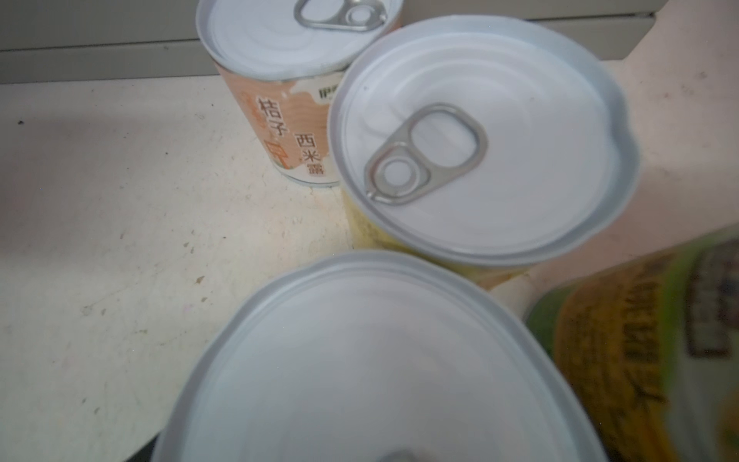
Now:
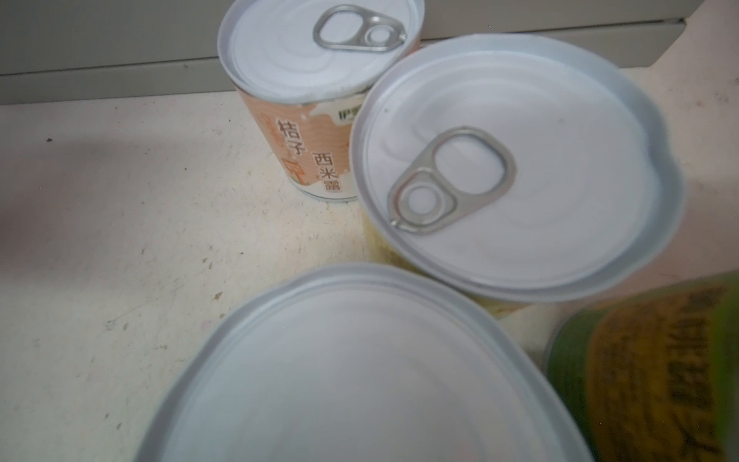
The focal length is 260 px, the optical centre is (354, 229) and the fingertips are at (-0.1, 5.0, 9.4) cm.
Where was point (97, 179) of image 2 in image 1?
[73, 163]
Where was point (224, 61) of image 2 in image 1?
[203, 37]
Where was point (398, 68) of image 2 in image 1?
[377, 47]
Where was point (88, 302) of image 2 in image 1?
[64, 287]
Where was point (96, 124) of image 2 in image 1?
[71, 107]
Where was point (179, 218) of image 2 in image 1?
[160, 203]
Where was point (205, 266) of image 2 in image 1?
[187, 250]
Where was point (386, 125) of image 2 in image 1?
[364, 102]
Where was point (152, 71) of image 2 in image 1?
[131, 52]
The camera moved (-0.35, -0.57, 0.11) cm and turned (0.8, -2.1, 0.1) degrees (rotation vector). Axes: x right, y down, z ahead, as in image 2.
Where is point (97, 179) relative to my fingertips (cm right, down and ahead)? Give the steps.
Same point in image 1: (73, 163)
Lens distortion: small
With the camera's turn undone = (73, 163) rotated by (-0.8, 2.1, -0.1) degrees = (94, 170)
Shift in y = 170 − 179 = -9 px, too small to triangulate
Estimated depth ≈ 16.5 cm
Right of the camera ≈ -16.4 cm
Down from the camera ≈ -3.0 cm
From the fingertips = (right, down, depth) − fingertips = (-16.4, -3.0, 16.5) − (-0.1, 5.0, 9.4) = (-16.3, -8.0, 7.1) cm
Between the fingers? no
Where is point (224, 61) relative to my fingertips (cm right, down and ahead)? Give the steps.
Same point in image 1: (203, 37)
Lens distortion: small
With the camera's turn undone = (203, 37) rotated by (-0.8, 2.1, -0.1) degrees = (217, 47)
Shift in y = 47 − 61 = -14 px
Pixels from centre = 47 − 229 = -182 px
Depth = (focal length × move down − pixels from centre × move ahead) / shift = (260 × (-0.57) − (-182) × 0.11) / (-14) = (-148.2 − (-20.02)) / (-14) = -128.18 / (-14) = 9.2 cm
Right of the camera ≈ -4.6 cm
Down from the camera ≈ -5.6 cm
From the fingertips = (right, down, depth) − fingertips = (-4.6, -5.6, 9.2) − (-0.1, 5.0, 9.4) = (-4.5, -10.6, -0.2) cm
Between the fingers? no
